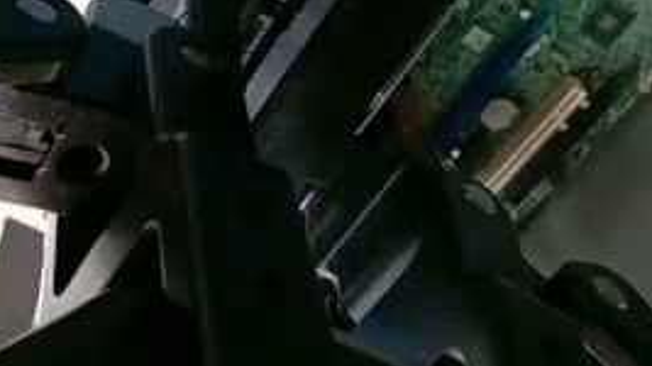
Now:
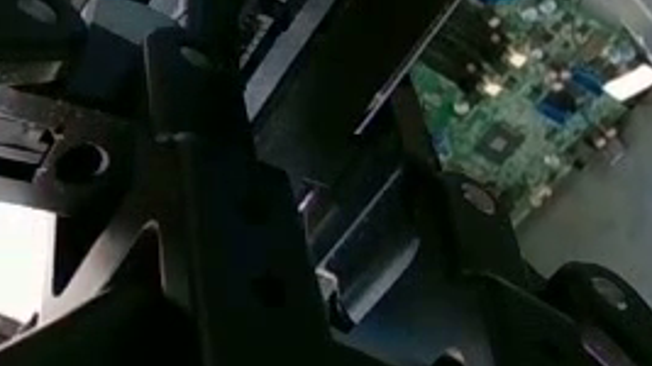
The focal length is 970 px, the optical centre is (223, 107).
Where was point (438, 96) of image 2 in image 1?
out of view
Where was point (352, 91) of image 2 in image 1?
moved
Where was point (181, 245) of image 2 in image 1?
on the gripper
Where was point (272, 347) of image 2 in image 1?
on the gripper
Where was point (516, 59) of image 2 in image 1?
out of view
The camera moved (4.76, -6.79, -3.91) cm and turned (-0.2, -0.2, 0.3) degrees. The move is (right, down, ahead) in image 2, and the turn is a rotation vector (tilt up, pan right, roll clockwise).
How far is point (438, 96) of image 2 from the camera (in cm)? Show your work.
Match in image 1: out of view, so can't triangulate
Depth by eye ≈ 52.9 cm
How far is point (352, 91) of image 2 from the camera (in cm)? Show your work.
Match in image 1: it moved, so can't triangulate
Depth by eye ≈ 13.8 cm
